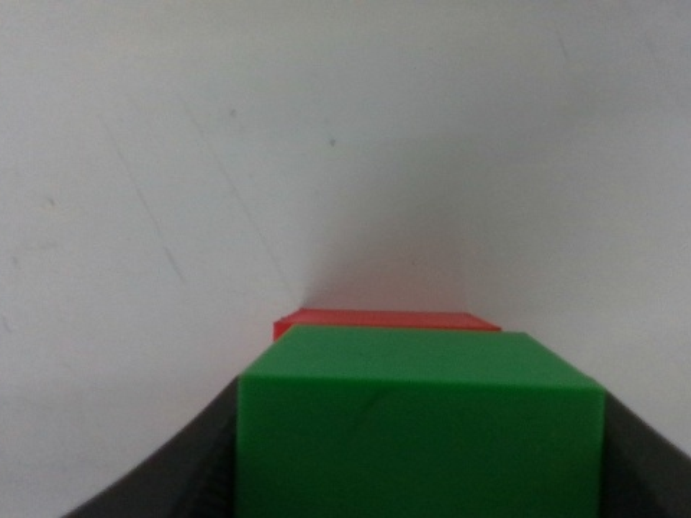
the green cube at column 416, row 423 camera range ... 9 centimeters.
